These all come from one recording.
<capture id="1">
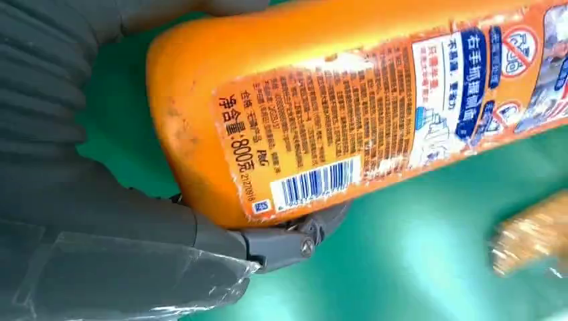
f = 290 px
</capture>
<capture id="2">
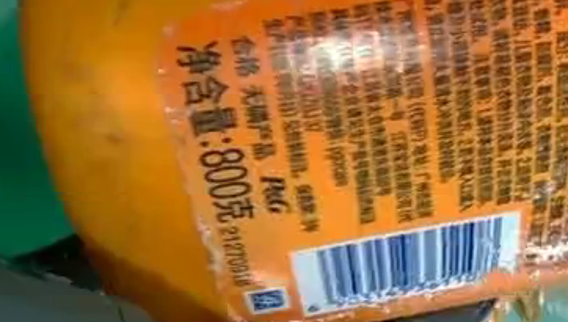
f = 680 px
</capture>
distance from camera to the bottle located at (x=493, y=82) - 3 inches
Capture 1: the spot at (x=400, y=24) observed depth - 4 inches
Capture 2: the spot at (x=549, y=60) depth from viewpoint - 3 inches
